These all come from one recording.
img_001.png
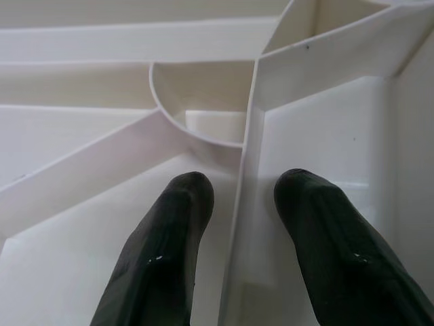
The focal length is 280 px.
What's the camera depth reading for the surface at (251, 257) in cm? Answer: 10.4
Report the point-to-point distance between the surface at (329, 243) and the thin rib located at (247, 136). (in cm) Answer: 5.0
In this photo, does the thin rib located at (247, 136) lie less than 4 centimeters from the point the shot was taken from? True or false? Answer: false
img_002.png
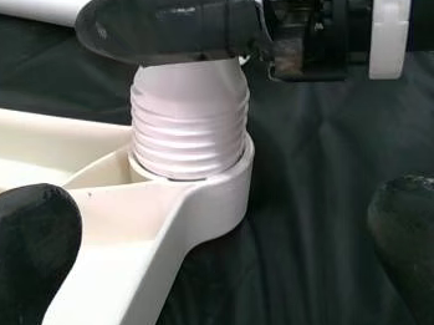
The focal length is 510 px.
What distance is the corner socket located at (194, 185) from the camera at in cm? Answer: 21.1
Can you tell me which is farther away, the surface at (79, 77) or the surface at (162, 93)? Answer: surface at (79, 77)
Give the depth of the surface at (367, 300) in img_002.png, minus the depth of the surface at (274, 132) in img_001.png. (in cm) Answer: 7.8
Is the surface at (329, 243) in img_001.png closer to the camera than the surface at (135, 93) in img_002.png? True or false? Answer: true
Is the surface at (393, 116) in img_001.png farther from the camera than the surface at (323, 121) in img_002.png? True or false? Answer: false
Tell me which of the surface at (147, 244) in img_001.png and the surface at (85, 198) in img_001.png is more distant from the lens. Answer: surface at (85, 198) in img_001.png
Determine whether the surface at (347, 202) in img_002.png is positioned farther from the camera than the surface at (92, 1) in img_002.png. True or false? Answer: true
